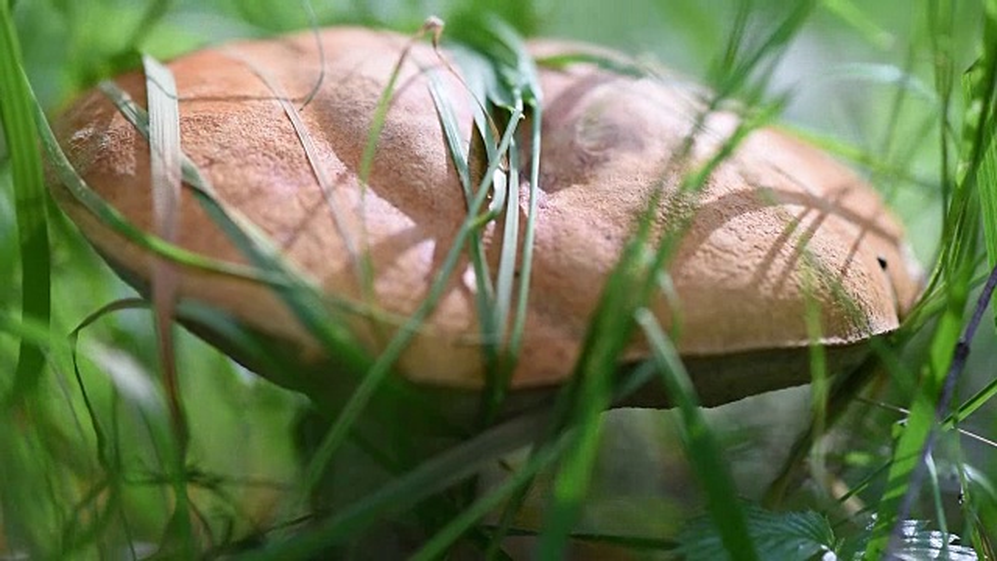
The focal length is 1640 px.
I'd like the distance from the camera to the mushroom cap at (x=580, y=215). Answer in centimetres. A rough figure will do.
Answer: About 23 cm
From the camera, how far is the green grass blade at (x=408, y=328)? Answer in centimetres. A rough figure will do.
Answer: About 20 cm
The surface at (x=722, y=162) is how far from the camera? Answer in centimetres. A rough figure will do.
Answer: About 24 cm
Can you tell how far the surface at (x=136, y=181) is from the camera? Answer in centimetres. A rough figure will do.
Answer: About 22 cm
Estimate how far from the lens the surface at (x=472, y=289) is. Answer in centimetres. A rough figure will do.
Answer: About 21 cm
What's the 3D distance the surface at (x=136, y=181) to the green grass blade at (x=408, y=328)? Answer in centimetres. A rough figure will do.
Answer: About 5 cm
I'd like the distance from the camera to the surface at (x=94, y=141). Answer in centimetres. A rough figure will do.
Answer: About 23 cm
